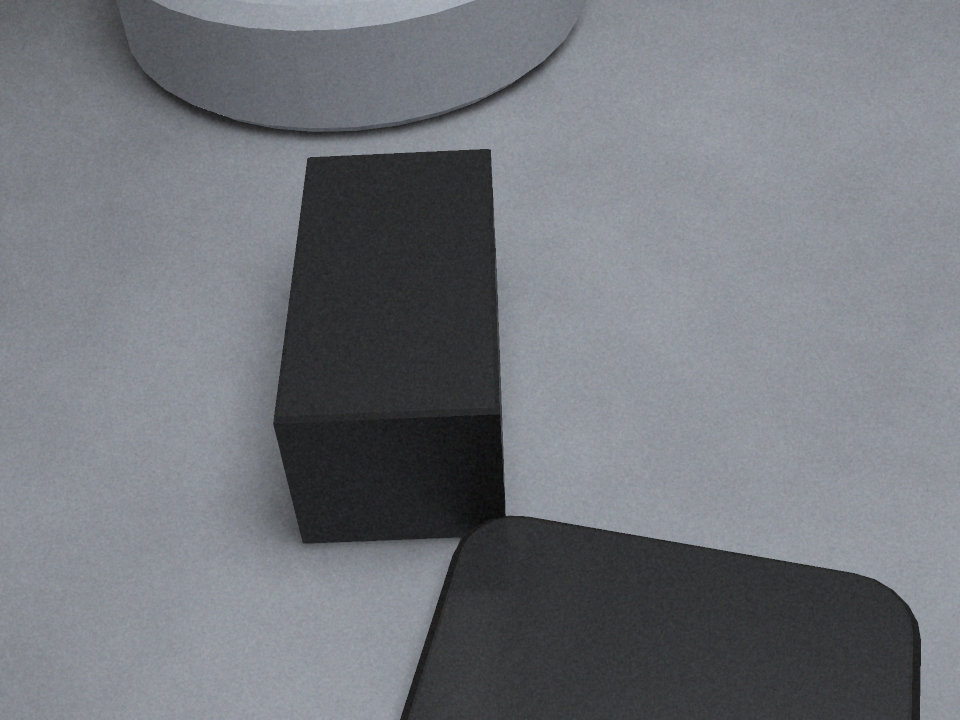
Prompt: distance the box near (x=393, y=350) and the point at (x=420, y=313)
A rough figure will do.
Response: 1 centimetre

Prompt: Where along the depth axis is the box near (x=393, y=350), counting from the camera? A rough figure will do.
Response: 21 centimetres

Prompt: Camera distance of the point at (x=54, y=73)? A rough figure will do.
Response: 34 centimetres

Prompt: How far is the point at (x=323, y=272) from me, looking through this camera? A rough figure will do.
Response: 23 centimetres

